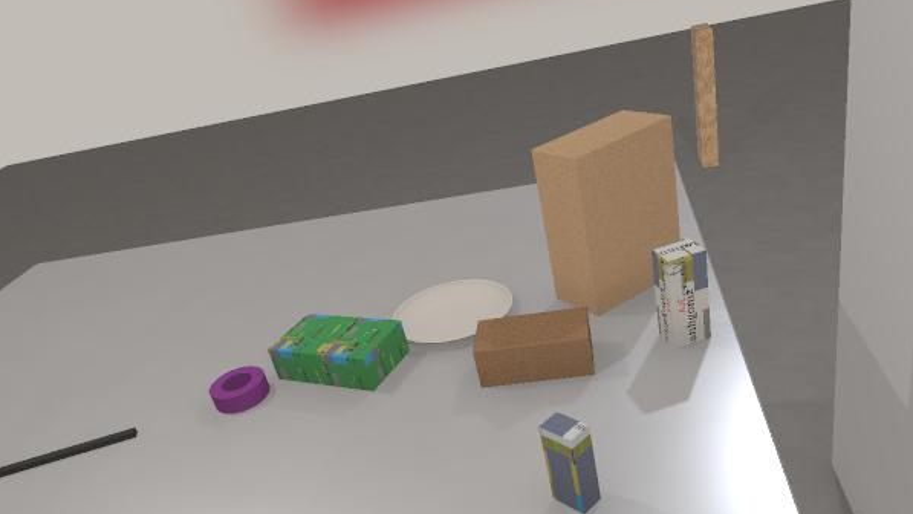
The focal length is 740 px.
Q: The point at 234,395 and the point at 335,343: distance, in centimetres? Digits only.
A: 11.2
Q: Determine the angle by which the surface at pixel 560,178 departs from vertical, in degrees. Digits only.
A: 0
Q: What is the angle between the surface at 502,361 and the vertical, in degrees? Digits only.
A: 0
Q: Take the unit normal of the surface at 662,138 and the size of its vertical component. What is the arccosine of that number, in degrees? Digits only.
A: 90
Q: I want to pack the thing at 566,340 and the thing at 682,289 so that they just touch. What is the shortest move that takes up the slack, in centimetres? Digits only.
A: 6.3
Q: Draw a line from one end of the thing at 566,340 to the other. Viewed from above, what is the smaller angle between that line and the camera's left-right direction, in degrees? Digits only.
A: 6
